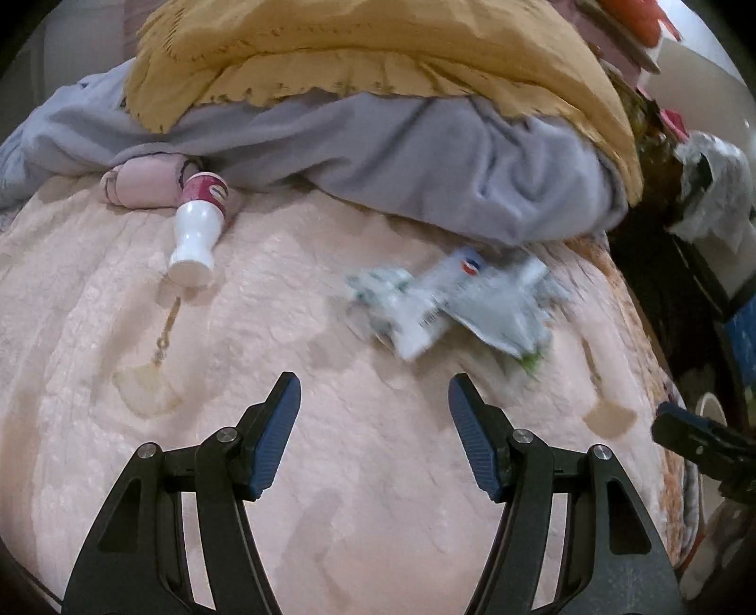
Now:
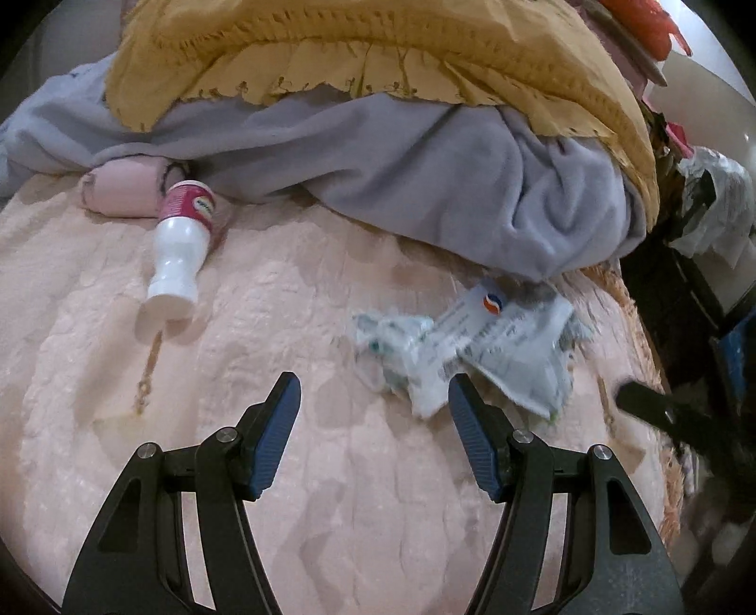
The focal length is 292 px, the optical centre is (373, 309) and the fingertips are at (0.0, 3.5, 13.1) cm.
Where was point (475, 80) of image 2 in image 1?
[447, 75]
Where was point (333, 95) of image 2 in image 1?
[324, 96]
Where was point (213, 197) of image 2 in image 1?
[225, 185]
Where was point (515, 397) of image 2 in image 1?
[487, 339]
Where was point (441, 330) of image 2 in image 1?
[422, 287]
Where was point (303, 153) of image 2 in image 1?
[301, 146]
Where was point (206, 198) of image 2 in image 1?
[219, 186]
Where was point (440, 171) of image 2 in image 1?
[418, 155]
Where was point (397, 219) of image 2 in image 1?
[383, 199]
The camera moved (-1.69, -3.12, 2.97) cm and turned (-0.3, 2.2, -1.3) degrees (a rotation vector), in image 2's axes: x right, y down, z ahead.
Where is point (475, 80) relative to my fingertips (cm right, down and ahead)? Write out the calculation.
Same point in image 1: (447, 75)
Lens distortion: too large to triangulate
Depth by eye ≈ 17.4 cm
Right of the camera ≈ 8.3 cm
Down from the camera ≈ -18.7 cm
Offset = (right, down, depth) − fingertips = (8.3, -18.7, 17.4) − (0.0, 3.5, 13.1) = (8.3, -22.2, 4.3) cm
Between the fingers? no
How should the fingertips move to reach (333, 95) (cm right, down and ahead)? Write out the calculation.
Same point in image 1: (324, 96)
Lens distortion: too large to triangulate
Depth by eye ≈ 17.0 cm
Right of the camera ≈ -3.0 cm
Down from the camera ≈ -15.6 cm
Offset = (right, down, depth) − fingertips = (-3.0, -15.6, 17.0) − (0.0, 3.5, 13.1) = (-3.0, -19.1, 3.9) cm
Between the fingers? no
